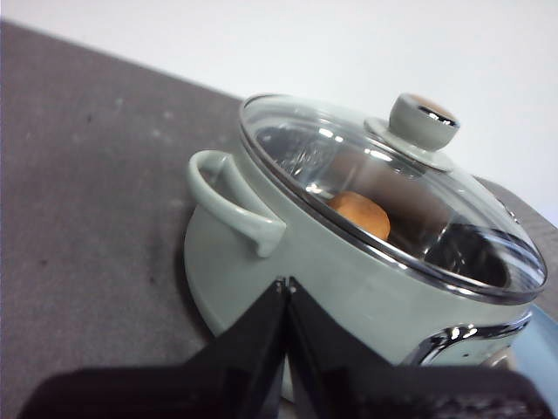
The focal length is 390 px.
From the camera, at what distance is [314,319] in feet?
0.325

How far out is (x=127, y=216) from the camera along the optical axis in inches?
13.80

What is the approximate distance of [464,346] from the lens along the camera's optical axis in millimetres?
212

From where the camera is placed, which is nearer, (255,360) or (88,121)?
(255,360)

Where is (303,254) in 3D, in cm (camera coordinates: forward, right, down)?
(20.5, 1.0, 2.3)

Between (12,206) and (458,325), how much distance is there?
1.052 feet

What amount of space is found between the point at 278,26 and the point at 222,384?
76.8 cm

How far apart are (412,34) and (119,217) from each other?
69.1cm

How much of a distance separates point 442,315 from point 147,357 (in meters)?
0.178

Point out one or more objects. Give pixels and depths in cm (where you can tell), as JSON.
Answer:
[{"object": "lid", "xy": [384, 188]}, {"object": "potato", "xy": [359, 216], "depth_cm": 31.0}]

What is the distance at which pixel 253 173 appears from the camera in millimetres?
219

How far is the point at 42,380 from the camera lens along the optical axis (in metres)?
0.215

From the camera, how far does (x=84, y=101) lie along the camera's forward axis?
494 mm

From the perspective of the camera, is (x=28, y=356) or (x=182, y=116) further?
(x=182, y=116)

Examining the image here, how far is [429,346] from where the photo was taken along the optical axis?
209 mm

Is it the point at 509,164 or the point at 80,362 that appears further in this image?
the point at 509,164

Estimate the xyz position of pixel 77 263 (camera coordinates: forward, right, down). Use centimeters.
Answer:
(28.6, -15.0, 3.8)

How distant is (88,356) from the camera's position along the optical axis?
236 mm
